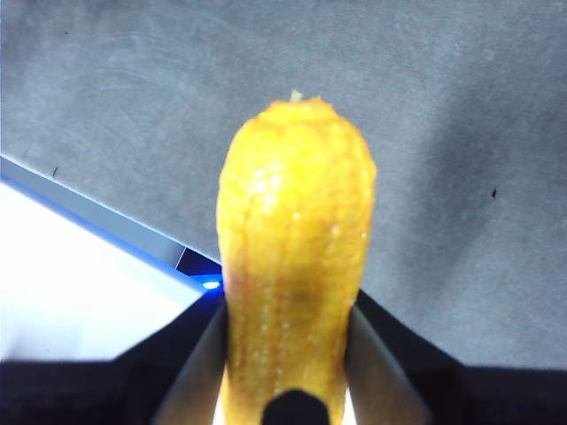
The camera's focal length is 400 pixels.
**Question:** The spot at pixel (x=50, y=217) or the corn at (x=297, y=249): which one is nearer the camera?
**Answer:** The corn at (x=297, y=249).

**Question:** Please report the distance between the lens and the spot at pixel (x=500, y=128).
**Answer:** About 275mm.

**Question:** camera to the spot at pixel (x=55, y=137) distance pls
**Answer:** About 348mm.

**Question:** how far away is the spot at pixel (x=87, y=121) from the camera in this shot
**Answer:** About 342mm.

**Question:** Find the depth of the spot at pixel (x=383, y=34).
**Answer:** About 294mm.

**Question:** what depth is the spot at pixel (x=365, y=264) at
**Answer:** About 292mm.

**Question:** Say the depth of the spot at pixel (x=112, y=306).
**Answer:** About 334mm.

